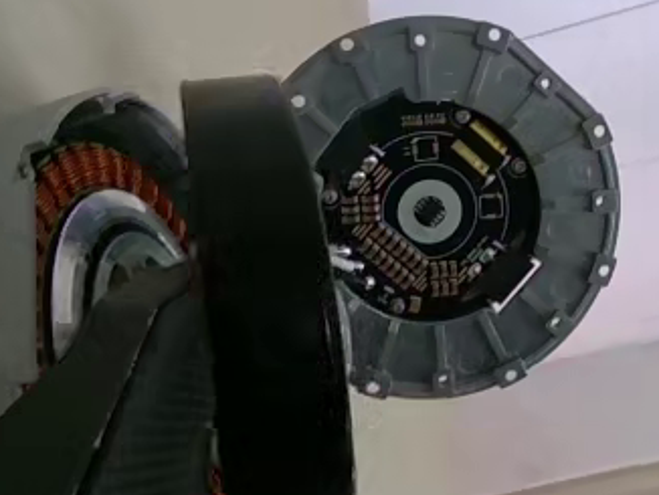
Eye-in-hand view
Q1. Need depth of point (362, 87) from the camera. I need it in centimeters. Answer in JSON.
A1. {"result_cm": 17.2}

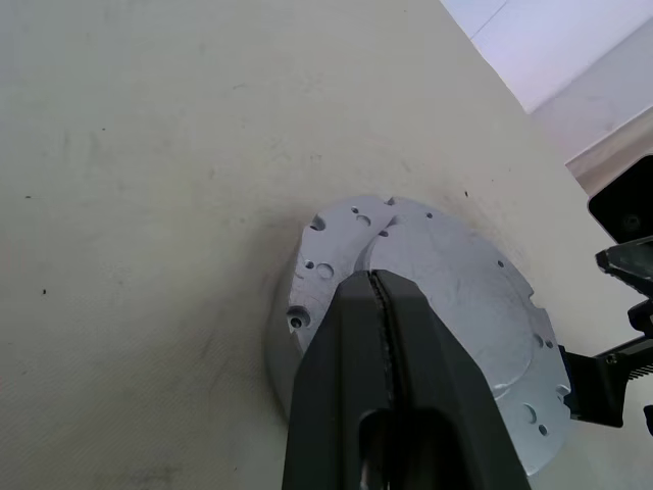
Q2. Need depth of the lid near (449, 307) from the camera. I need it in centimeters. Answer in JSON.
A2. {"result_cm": 12.2}

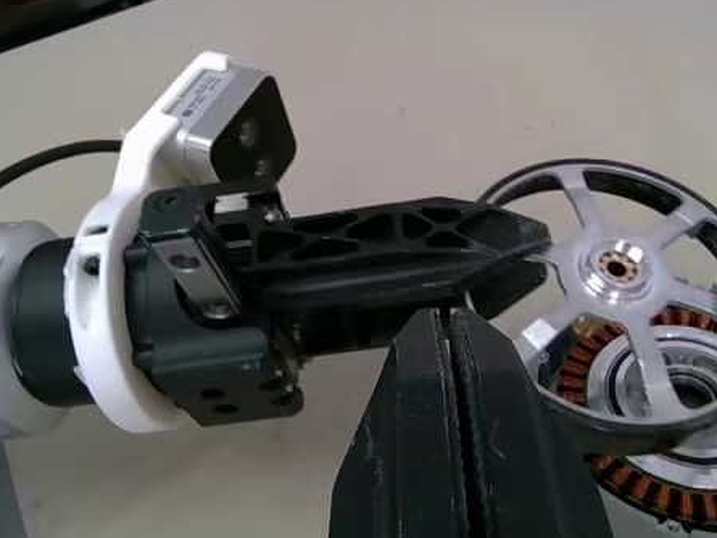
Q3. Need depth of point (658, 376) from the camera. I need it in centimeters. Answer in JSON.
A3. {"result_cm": 15.2}

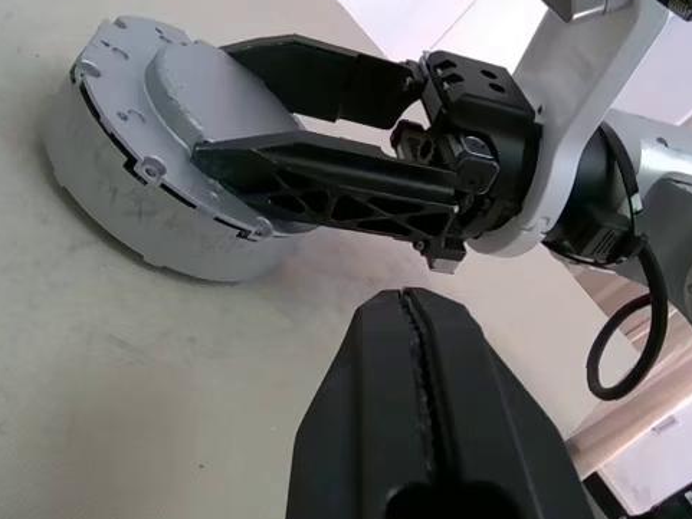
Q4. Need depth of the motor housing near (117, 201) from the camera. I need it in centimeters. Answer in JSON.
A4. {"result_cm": 15.7}

